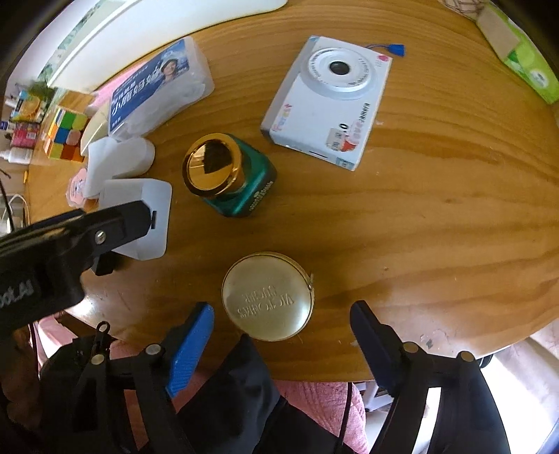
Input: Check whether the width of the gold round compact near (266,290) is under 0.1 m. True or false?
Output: true
